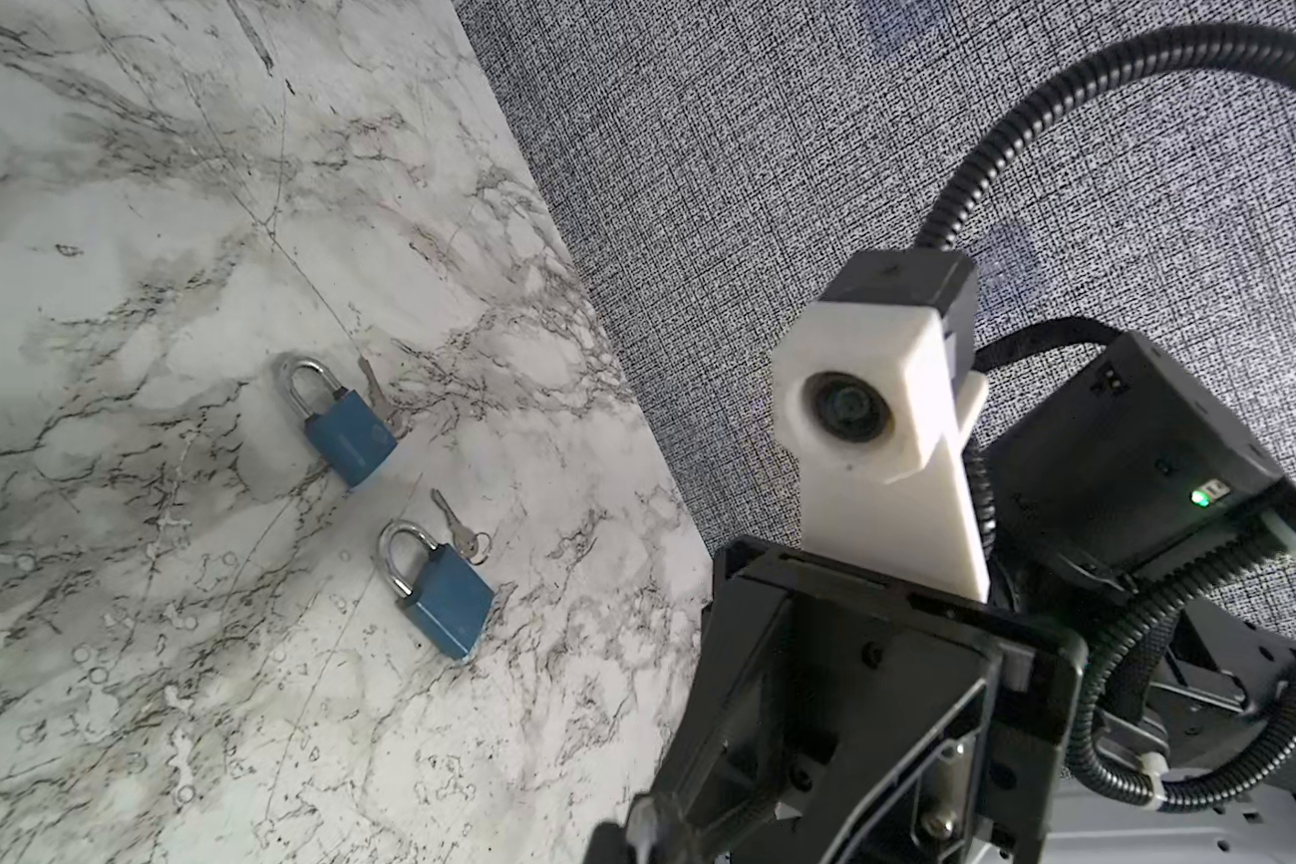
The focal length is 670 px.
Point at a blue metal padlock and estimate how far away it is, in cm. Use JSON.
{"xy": [443, 599], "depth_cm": 33.8}
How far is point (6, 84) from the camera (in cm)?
26.3
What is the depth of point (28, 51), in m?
0.275
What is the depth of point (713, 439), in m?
0.727
